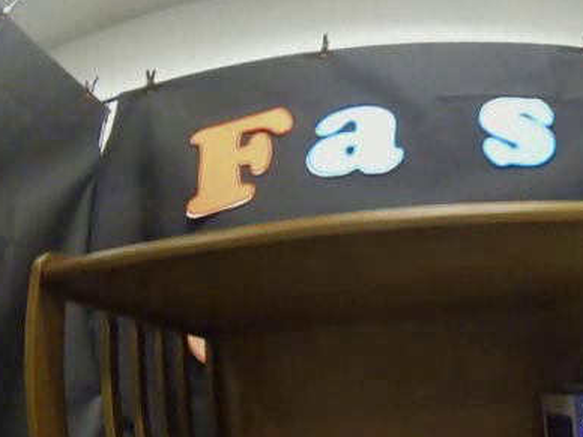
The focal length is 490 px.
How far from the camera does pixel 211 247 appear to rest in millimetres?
377

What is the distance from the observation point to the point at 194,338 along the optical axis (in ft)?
2.28

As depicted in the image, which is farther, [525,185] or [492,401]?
[525,185]

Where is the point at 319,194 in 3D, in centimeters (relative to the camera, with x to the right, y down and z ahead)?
(7.0, -7.1, 130.5)

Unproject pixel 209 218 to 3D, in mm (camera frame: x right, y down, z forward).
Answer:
(-226, -11, 1357)

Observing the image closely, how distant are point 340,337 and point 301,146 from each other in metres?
0.84

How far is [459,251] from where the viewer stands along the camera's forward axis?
1.275 ft

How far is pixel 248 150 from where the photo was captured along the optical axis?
4.749 feet

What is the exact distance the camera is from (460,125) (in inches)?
53.00

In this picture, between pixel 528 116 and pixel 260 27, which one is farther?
pixel 260 27

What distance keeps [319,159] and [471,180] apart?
41.4cm

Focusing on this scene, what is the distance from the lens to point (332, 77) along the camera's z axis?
60.98 inches

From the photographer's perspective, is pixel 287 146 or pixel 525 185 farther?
pixel 287 146

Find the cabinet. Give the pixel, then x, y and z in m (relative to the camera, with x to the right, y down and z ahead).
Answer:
[407, 404], at (0.152, 0.291, 0.614)

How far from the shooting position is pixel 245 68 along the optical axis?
1684mm

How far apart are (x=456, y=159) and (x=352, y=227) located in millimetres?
1026

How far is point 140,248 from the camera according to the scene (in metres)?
0.39

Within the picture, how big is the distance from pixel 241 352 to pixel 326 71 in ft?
3.82
